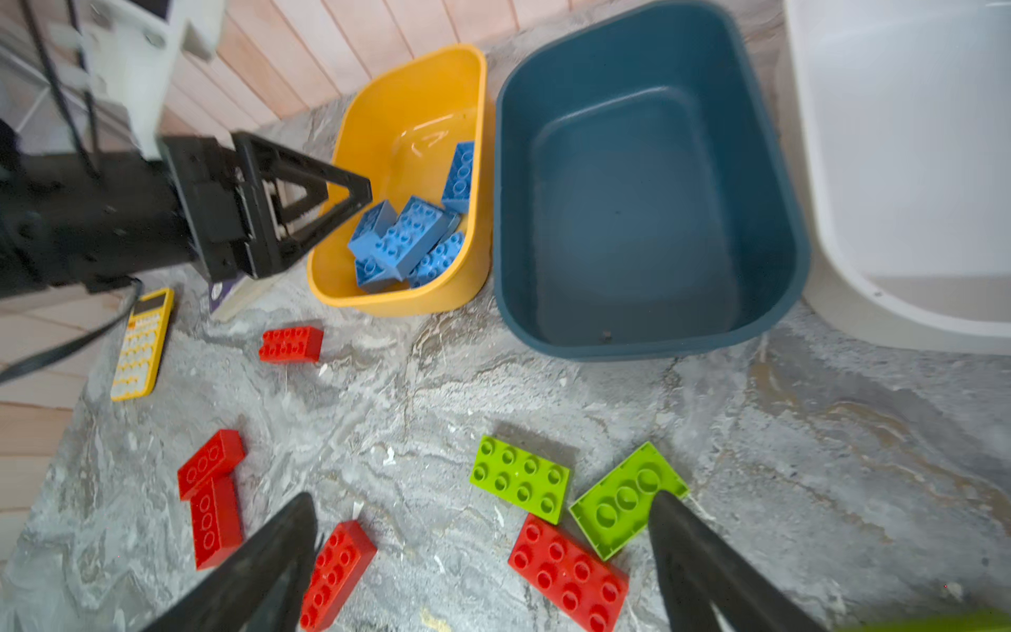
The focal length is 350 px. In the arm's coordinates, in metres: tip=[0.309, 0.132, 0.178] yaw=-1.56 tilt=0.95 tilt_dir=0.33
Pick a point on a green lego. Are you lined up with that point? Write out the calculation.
Green lego: at (608, 512)
Going straight down, the gripper lands at: (578, 488)
Gap right in the image: about 0.018 m
Gap up in the image: about -0.012 m
Image right, in the arm's axes = (cos(yaw), sin(yaw)) = (cos(-1.56), sin(-1.56)) = (0.011, -1.000)
Image up, in the arm's axes = (-sin(yaw), cos(yaw)) = (1.000, 0.011)
Move = gap right * image right + gap up * image up = 0.018 * (0.011, -1.000) + (-0.012) * (1.000, 0.011) = (-0.012, -0.018) m
Target = tip + move = (0.309, 0.132) + (-0.012, -0.018) = (0.297, 0.114) m
Distance to move = sqrt((-0.012)^2 + (-0.018)^2) = 0.022 m
Lined up (within 0.02 m)? 0.022 >= 0.02, so no
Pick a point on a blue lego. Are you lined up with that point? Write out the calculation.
Blue lego: at (458, 183)
Going straight down, the gripper lands at: (578, 488)
Gap right in the image: about -0.078 m
Gap up in the image: about 0.244 m
Image right, in the arm's axes = (cos(yaw), sin(yaw)) = (cos(-1.56), sin(-1.56)) = (0.011, -1.000)
Image up, in the arm's axes = (-sin(yaw), cos(yaw)) = (1.000, 0.011)
Move = gap right * image right + gap up * image up = -0.078 * (0.011, -1.000) + 0.244 * (1.000, 0.011) = (0.243, 0.081) m
Target = tip + move = (0.309, 0.132) + (0.243, 0.081) = (0.552, 0.213) m
Distance to move = sqrt(0.243^2 + 0.081^2) = 0.256 m
Lined up (within 0.02 m)? 0.256 >= 0.02, so no
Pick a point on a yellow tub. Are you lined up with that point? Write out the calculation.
Yellow tub: at (419, 110)
Going straight down, the gripper lands at: (578, 488)
Gap right in the image: about -0.128 m
Gap up in the image: about 0.357 m
Image right, in the arm's axes = (cos(yaw), sin(yaw)) = (cos(-1.56), sin(-1.56)) = (0.011, -1.000)
Image up, in the arm's axes = (-sin(yaw), cos(yaw)) = (1.000, 0.011)
Move = gap right * image right + gap up * image up = -0.128 * (0.011, -1.000) + 0.357 * (1.000, 0.011) = (0.356, 0.132) m
Target = tip + move = (0.309, 0.132) + (0.356, 0.132) = (0.665, 0.264) m
Distance to move = sqrt(0.356^2 + 0.132^2) = 0.380 m
Lined up (within 0.02 m)? 0.380 >= 0.02, so no
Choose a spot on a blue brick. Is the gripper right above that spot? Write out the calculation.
Blue brick: at (419, 229)
Going straight down, the gripper lands at: (578, 488)
Gap right in the image: about -0.105 m
Gap up in the image: about 0.190 m
Image right, in the arm's axes = (cos(yaw), sin(yaw)) = (cos(-1.56), sin(-1.56)) = (0.011, -1.000)
Image up, in the arm's axes = (-sin(yaw), cos(yaw)) = (1.000, 0.011)
Move = gap right * image right + gap up * image up = -0.105 * (0.011, -1.000) + 0.190 * (1.000, 0.011) = (0.189, 0.107) m
Target = tip + move = (0.309, 0.132) + (0.189, 0.107) = (0.498, 0.239) m
Distance to move = sqrt(0.189^2 + 0.107^2) = 0.217 m
Lined up (within 0.02 m)? 0.217 >= 0.02, so no
